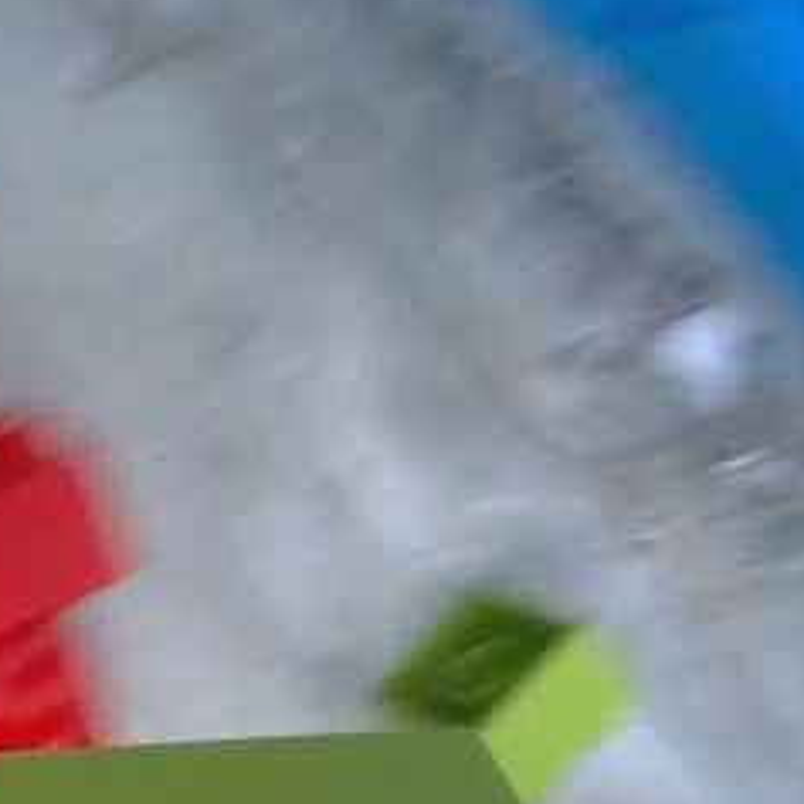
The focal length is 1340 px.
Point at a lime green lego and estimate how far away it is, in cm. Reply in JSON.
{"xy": [541, 686], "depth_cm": 22.4}
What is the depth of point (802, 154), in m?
0.20
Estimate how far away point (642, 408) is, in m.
0.26
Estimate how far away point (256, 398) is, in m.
0.23
